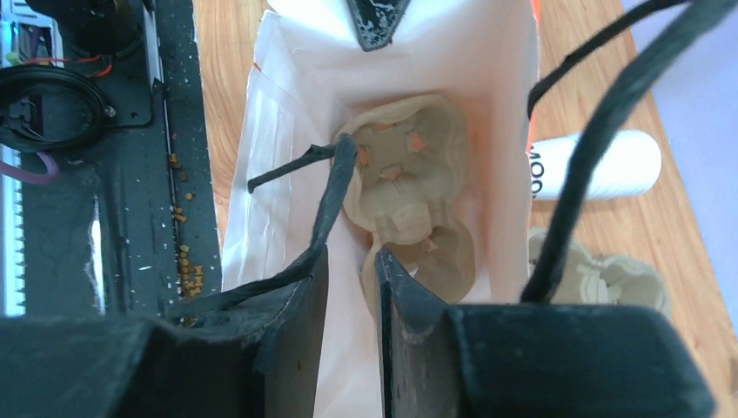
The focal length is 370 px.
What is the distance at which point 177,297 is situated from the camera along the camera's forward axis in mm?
344

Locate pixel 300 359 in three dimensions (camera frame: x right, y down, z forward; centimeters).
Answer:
(-1.7, 3.9, 9.6)

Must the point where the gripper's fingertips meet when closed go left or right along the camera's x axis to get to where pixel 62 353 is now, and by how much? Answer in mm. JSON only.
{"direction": "left", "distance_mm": 21}

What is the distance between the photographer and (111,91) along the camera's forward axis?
0.36 metres

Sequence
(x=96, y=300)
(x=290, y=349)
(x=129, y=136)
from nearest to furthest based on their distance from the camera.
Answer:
(x=290, y=349)
(x=96, y=300)
(x=129, y=136)

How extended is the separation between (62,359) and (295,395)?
0.220 ft

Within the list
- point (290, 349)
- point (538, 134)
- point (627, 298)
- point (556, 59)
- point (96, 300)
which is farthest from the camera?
point (556, 59)

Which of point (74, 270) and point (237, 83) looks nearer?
point (74, 270)

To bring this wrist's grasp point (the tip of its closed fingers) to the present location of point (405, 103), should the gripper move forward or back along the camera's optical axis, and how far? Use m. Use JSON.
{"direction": "forward", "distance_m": 0.074}

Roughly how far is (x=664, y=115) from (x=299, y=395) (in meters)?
0.76

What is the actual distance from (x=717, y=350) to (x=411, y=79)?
64.9 cm

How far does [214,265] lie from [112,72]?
0.704 ft

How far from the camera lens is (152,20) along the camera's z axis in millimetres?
402

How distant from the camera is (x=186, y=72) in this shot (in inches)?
15.88

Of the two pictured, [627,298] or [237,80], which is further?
[627,298]

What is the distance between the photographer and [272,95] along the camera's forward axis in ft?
0.57

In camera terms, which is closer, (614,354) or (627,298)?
(614,354)

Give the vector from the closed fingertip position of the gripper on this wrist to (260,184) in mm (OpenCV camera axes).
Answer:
(-41, -28, 18)

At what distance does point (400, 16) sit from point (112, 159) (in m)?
0.32

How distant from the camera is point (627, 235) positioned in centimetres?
53.8

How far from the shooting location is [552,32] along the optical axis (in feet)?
1.93

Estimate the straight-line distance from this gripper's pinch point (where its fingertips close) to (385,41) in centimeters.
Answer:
9.8

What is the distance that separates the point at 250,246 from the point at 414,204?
124 mm

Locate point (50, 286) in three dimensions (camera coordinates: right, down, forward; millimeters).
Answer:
(-267, 68, 313)

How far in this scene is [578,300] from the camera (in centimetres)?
39.4

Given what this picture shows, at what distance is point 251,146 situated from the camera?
0.16m

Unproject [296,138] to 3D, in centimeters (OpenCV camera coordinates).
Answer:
(-3.6, -3.6, 19.6)
